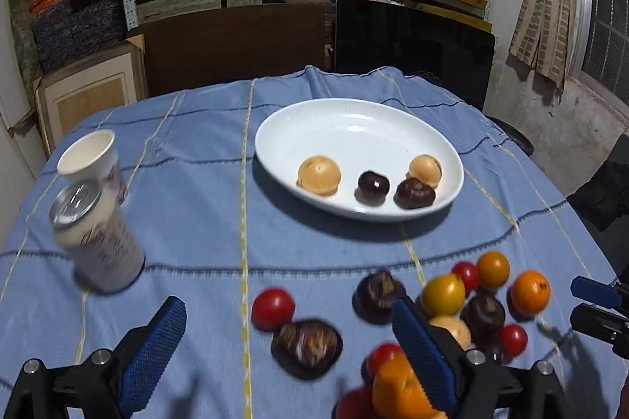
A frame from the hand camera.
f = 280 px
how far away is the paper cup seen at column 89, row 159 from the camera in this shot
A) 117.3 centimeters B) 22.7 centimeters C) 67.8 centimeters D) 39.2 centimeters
B) 22.7 centimeters
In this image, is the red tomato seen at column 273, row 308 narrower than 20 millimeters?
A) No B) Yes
A) No
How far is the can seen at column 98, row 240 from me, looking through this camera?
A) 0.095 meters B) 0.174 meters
B) 0.174 meters
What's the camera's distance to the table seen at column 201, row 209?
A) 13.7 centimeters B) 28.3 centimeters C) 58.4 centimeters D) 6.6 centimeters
B) 28.3 centimeters
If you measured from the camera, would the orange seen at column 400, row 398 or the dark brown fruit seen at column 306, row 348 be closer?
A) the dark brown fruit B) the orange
B) the orange
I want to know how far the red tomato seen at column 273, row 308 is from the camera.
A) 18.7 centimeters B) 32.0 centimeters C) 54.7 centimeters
A) 18.7 centimeters
